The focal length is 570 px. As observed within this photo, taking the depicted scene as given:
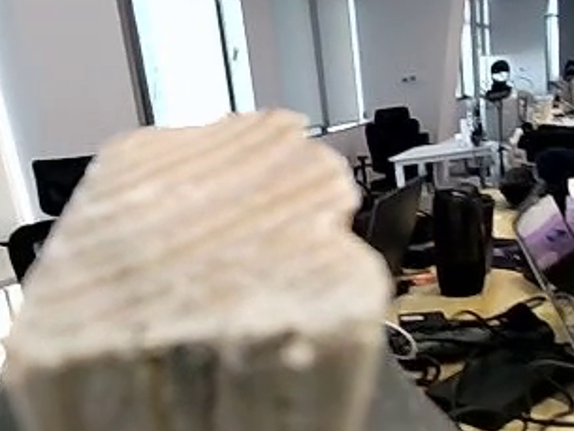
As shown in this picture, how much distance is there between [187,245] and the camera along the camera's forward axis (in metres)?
0.058

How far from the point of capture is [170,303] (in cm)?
5.1

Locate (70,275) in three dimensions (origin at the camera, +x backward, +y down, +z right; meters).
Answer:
(-0.054, 0.006, -0.021)

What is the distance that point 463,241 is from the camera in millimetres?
1160

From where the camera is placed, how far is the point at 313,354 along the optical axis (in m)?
0.050

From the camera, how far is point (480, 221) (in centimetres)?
116.2

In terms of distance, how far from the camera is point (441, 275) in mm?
1191

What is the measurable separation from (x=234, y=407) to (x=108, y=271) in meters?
0.018

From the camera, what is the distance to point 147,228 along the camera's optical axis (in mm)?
59

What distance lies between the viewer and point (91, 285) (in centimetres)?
5.3

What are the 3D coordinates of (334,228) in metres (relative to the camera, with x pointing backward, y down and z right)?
(-0.061, 0.001, 0.005)

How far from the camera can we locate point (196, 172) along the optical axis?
0.068m

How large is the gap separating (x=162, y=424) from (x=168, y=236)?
0.75 inches

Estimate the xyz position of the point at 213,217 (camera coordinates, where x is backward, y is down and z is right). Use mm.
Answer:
(-61, 0, -8)

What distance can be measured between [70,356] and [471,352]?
0.852 meters
